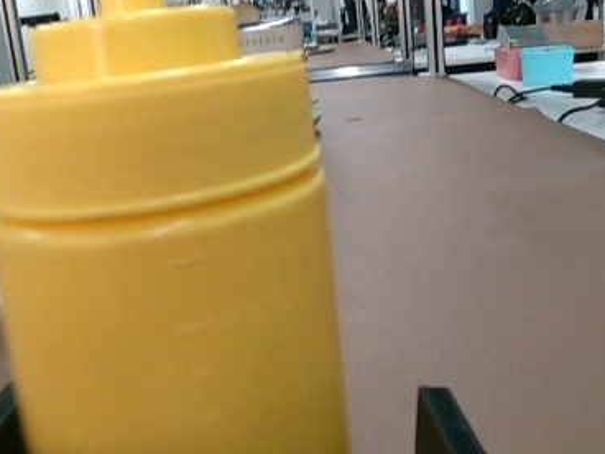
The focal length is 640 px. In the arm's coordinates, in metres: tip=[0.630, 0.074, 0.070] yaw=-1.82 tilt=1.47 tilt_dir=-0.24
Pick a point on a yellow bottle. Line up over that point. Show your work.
Yellow bottle: pixel (153, 180)
Where the gripper would land: below the picture
Offset right in the picture ≈ 0.001 m
Offset up in the picture ≈ -0.057 m (measured in the arm's xy plane; from this camera angle, the point appears above the landing spot)
Picture right, in the arm's axes = (cos(yaw), sin(yaw)) = (cos(-1.82), sin(-1.82)) = (-0.247, -0.969)
Picture up, in the arm's axes = (-sin(yaw), cos(yaw)) = (0.969, -0.247)
Move = offset right · picture right + offset up · picture up = 0.001 · (-0.247, -0.969) + (-0.057) · (0.969, -0.247) = (-0.055, 0.013) m
Goal = tip + move = (0.630, 0.074) + (-0.055, 0.013) = (0.575, 0.087) m
Distance to move = √((-0.055)² + 0.013²) = 0.057 m
Lined up before moving (within 0.02 m)? 0.057 ≥ 0.02, so no
